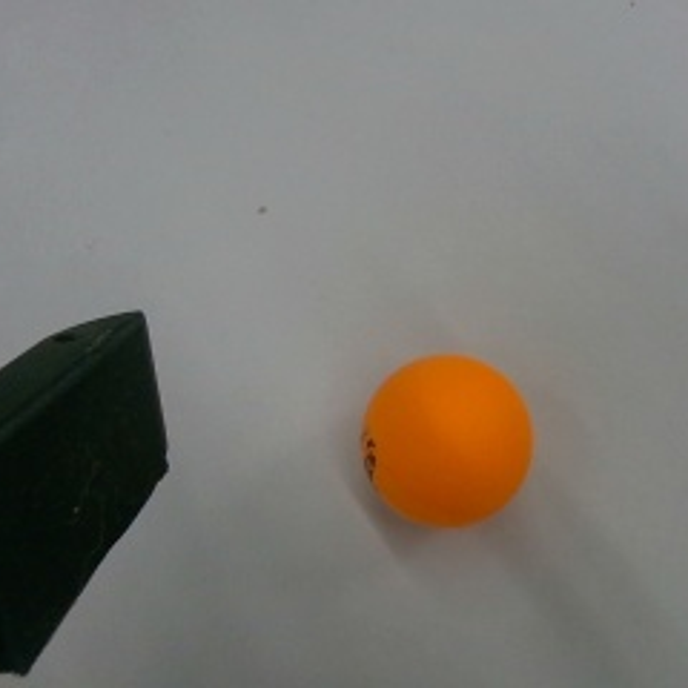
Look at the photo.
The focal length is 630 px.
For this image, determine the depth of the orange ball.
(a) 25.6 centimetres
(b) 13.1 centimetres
b
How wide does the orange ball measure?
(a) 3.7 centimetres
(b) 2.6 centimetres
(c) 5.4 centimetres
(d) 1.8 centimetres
a
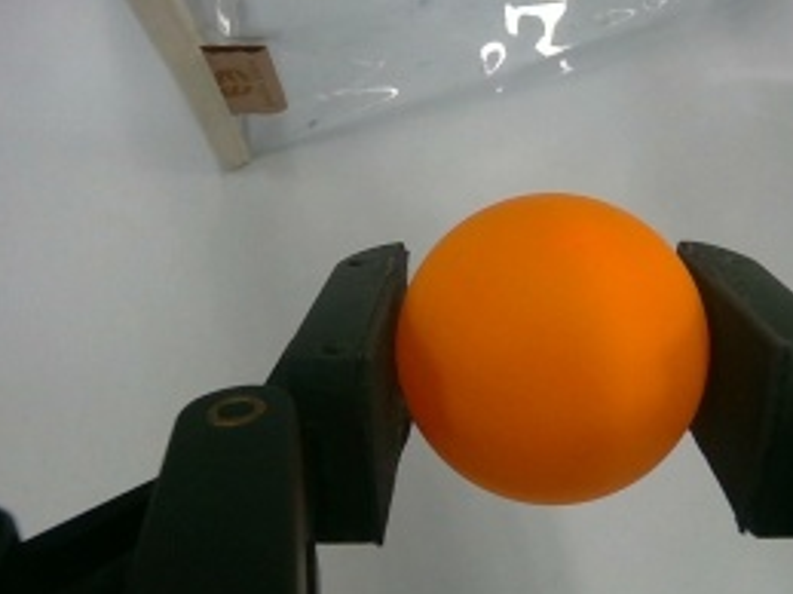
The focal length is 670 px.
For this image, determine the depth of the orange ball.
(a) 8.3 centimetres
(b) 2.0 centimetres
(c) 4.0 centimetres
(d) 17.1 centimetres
a
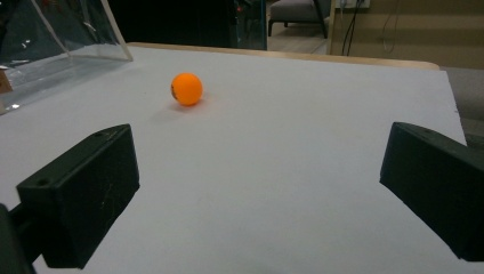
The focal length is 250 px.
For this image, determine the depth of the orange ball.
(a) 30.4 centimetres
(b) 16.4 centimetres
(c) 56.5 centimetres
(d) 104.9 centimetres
a
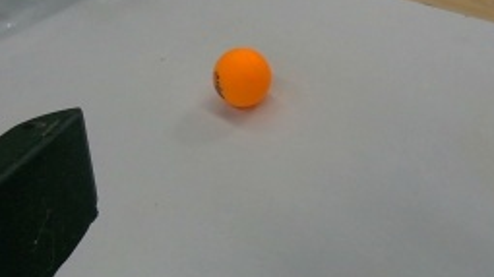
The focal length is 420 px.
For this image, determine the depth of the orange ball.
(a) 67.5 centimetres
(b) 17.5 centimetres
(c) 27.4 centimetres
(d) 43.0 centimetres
c
